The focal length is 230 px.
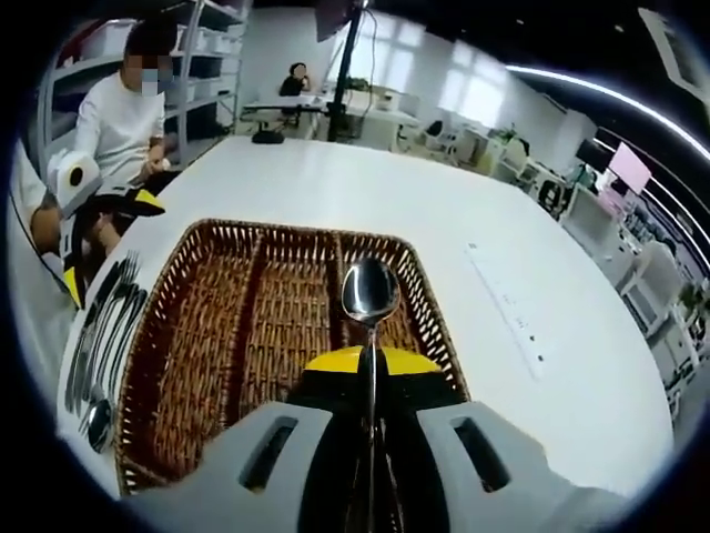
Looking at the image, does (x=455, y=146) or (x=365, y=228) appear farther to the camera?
(x=455, y=146)

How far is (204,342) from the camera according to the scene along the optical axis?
0.161 metres

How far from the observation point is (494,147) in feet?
10.439

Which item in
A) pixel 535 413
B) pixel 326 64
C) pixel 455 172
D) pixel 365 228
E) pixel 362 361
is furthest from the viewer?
pixel 326 64

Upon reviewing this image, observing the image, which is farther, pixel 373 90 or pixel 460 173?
pixel 373 90

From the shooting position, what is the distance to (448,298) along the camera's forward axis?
0.902 feet

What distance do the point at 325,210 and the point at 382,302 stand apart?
281 millimetres

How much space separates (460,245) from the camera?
1.231 ft

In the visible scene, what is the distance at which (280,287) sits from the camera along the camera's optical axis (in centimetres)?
22.9

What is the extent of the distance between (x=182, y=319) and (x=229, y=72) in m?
3.667

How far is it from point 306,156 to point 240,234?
1.331 feet

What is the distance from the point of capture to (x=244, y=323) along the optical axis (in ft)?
0.563

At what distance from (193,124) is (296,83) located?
154.8 centimetres

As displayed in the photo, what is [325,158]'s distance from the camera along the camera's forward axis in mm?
575

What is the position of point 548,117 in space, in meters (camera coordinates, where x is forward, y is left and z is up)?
(3.378, -3.960, 2.882)

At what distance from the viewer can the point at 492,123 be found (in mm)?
3662

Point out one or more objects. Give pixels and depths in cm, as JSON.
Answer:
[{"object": "basket", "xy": [184, 333], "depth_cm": 15.8}, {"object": "spoon", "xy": [369, 292], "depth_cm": 12.0}]

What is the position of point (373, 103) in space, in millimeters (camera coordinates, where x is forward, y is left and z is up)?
(2133, -57, 1517)
